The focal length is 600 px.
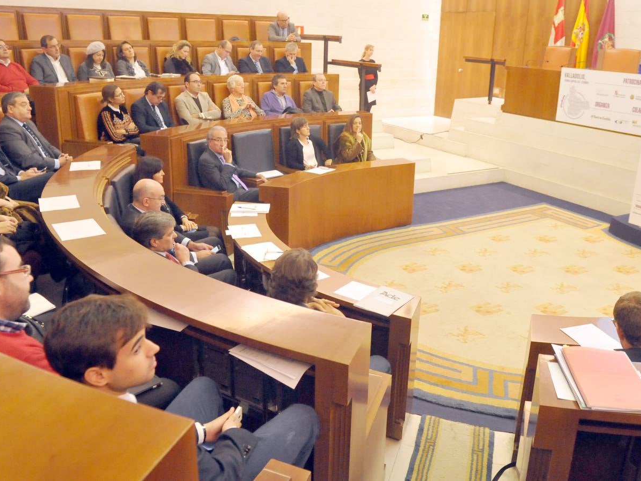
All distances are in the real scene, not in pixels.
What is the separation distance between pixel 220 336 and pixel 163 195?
2.00m

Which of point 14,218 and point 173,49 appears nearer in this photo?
point 14,218

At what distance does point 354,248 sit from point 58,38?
4588 mm

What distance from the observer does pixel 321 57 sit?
10219 mm

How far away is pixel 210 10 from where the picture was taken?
30.0 ft

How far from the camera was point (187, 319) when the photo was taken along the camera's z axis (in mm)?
1742

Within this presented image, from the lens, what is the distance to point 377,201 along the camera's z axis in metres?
5.63

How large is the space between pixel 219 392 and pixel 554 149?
6526mm

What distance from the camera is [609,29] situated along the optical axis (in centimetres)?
869

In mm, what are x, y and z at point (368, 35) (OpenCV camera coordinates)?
(849, -3640, 10584)

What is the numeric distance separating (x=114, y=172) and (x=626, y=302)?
3158 mm

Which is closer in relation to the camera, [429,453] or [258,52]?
[429,453]

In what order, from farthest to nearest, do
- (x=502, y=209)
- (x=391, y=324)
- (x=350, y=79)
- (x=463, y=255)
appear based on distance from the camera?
(x=350, y=79)
(x=502, y=209)
(x=463, y=255)
(x=391, y=324)

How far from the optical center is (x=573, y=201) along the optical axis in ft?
22.8

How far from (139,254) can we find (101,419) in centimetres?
145

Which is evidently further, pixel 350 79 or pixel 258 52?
pixel 350 79

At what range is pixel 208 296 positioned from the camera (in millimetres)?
1888

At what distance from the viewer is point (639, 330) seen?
2.04 m

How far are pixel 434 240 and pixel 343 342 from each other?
4005 mm

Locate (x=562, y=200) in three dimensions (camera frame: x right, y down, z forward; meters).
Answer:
(2.86, -0.47, 7.02)

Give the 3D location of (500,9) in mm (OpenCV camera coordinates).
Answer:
(3045, -3905, 10086)

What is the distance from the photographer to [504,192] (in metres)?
7.29

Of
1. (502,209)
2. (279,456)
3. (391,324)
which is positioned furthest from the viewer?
(502,209)
